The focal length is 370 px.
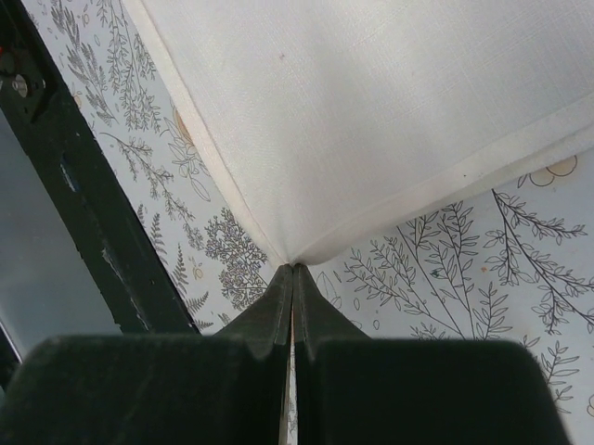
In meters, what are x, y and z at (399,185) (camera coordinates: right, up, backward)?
(0.035, 0.014, -0.125)

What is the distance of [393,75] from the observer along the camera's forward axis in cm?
11.6

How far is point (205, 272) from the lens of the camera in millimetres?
273

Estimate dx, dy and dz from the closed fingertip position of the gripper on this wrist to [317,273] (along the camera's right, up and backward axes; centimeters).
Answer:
(1.3, -0.8, -6.6)

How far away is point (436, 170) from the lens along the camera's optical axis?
119 mm

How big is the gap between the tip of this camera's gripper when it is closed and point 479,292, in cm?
8.8

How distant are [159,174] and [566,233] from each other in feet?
0.807

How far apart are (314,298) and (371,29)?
0.283 ft

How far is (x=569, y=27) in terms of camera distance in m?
0.099

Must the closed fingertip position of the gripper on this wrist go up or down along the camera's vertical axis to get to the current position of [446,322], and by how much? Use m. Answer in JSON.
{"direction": "down", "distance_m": 0.028}

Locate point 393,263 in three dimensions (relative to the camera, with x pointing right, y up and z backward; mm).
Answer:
(49, -19, -186)

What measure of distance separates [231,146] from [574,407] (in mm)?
188

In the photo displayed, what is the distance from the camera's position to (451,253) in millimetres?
168

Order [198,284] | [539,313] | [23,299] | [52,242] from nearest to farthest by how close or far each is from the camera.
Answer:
1. [539,313]
2. [198,284]
3. [52,242]
4. [23,299]

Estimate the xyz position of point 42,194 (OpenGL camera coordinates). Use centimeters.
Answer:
(-27.5, 3.5, -38.8)

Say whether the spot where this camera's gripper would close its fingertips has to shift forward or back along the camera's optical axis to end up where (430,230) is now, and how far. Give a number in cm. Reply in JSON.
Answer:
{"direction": "forward", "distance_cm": 2.2}

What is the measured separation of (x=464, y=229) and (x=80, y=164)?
1.052ft

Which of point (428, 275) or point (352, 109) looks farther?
point (428, 275)

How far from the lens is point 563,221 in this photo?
0.140 m

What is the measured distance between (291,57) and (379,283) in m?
0.120

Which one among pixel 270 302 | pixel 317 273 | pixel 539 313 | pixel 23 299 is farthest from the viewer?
pixel 23 299

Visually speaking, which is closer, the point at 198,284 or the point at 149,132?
the point at 149,132

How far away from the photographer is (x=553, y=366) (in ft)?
0.523

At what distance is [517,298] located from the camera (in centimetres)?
15.9

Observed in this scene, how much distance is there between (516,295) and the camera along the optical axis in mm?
158

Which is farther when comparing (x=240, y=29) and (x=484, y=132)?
(x=240, y=29)

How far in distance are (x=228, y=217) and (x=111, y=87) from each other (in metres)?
0.135
